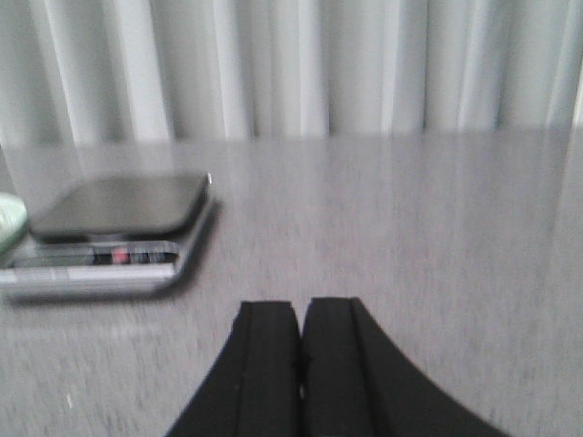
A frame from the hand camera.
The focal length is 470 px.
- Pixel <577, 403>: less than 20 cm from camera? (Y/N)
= N.
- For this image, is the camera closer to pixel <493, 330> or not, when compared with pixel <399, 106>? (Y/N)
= Y.
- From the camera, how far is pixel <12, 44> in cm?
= 76.4
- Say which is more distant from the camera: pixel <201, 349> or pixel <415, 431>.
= pixel <201, 349>
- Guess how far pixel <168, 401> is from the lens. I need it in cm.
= 26.8
